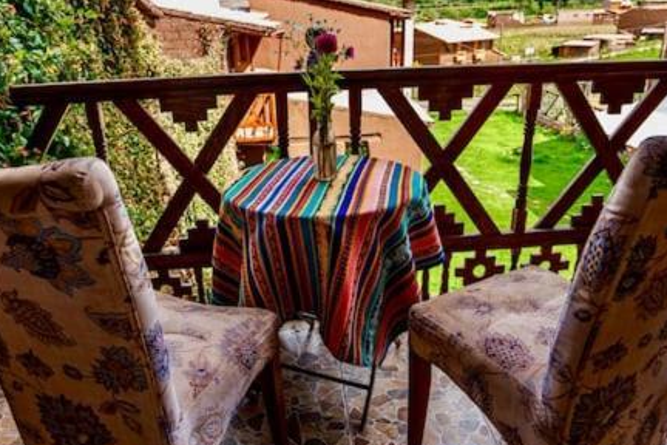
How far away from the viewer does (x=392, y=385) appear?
194 centimetres

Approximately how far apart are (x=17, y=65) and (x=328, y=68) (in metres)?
1.28

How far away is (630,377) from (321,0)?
482 inches

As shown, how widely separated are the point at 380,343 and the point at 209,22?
7.38 metres

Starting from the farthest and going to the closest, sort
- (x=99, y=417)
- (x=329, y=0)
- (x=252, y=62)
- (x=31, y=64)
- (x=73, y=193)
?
(x=329, y=0) → (x=252, y=62) → (x=31, y=64) → (x=99, y=417) → (x=73, y=193)

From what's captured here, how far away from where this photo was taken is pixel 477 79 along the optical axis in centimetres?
202

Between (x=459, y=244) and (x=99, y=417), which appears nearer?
(x=99, y=417)

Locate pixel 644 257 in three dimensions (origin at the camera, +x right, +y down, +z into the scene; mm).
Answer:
(513, 57, 828)

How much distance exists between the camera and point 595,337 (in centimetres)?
91

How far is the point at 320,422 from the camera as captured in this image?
176 cm

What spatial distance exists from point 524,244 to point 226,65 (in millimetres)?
7339

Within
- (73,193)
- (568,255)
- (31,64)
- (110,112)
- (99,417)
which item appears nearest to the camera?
(73,193)

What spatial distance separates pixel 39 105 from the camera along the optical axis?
6.56ft

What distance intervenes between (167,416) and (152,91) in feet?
4.54

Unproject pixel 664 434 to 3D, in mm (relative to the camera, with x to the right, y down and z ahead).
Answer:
(829, 532, 1259)

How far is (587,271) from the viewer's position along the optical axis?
87 cm

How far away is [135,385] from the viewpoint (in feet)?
2.92

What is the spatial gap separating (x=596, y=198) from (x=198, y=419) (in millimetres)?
2094

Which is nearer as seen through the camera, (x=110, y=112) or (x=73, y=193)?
(x=73, y=193)

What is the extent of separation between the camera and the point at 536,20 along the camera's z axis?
920 inches

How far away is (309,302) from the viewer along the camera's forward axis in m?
1.57

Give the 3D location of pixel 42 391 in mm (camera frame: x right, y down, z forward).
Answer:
(-575, 333, 968)

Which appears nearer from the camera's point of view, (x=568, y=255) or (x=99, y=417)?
(x=99, y=417)
